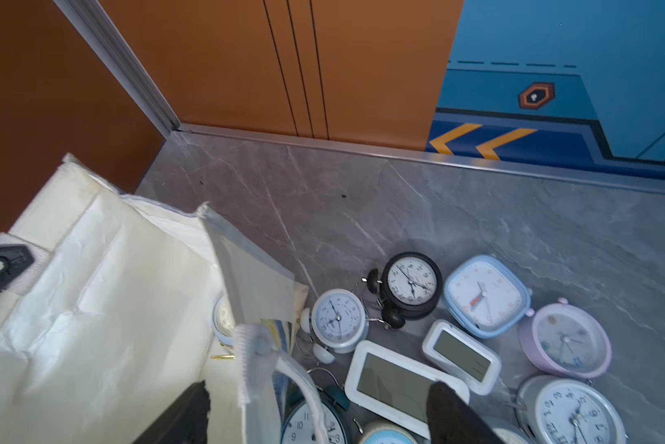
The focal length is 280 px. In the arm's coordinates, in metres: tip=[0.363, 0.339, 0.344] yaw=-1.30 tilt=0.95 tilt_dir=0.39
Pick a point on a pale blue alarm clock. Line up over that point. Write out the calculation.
Pale blue alarm clock: at (486, 294)
Spot straight below the gripper: (356, 395)
Offset right in the picture ≈ 0.183 m
Offset up in the picture ≈ 0.115 m
Picture right, in the arm's axes = (cos(yaw), sin(yaw)) = (cos(-1.30), sin(-1.30)) = (0.267, -0.964)
Picture up, in the arm's axes = (-sin(yaw), cos(yaw)) = (0.964, 0.267)
Move = offset right × picture right + offset up × picture up = 0.183 × (0.267, -0.964) + 0.115 × (0.964, 0.267) = (0.160, -0.146) m
New position = tip + move = (0.363, 0.339) + (0.160, -0.146) = (0.523, 0.193) m
Length of the move = √(0.160² + (-0.146)²) = 0.217 m
Lined up before the move (within 0.02 m)? 0.217 ≥ 0.02, so no
